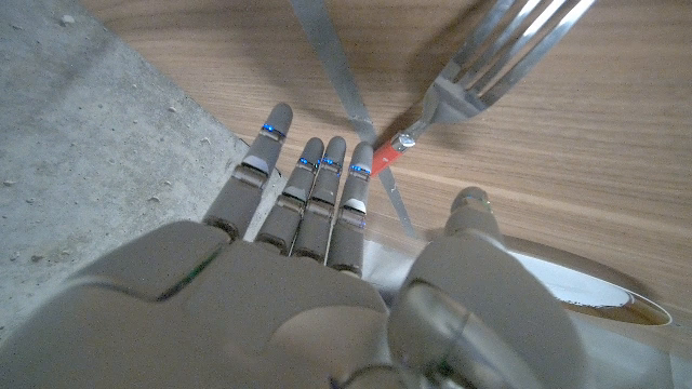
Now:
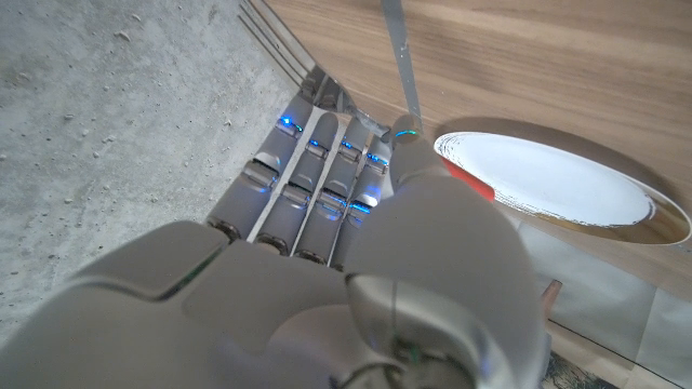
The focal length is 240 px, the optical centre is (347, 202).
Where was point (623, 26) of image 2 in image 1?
[557, 196]
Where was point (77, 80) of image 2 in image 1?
[109, 245]
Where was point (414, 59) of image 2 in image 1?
[402, 194]
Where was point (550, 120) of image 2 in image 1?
[523, 235]
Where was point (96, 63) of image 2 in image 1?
[128, 226]
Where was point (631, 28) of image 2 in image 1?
[563, 198]
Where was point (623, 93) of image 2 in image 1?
[573, 226]
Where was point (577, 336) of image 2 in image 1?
out of view
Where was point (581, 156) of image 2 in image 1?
[557, 262]
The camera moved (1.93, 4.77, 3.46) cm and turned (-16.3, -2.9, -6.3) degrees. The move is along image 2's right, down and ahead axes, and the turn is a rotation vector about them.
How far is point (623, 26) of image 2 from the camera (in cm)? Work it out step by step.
Match in image 1: (557, 196)
Lens distortion: small, but non-square pixels can throw off triangulation
Depth ≈ 11.9 cm
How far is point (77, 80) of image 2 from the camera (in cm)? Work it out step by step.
Match in image 1: (109, 245)
Lens distortion: small, but non-square pixels can throw off triangulation
Depth ≈ 22.7 cm
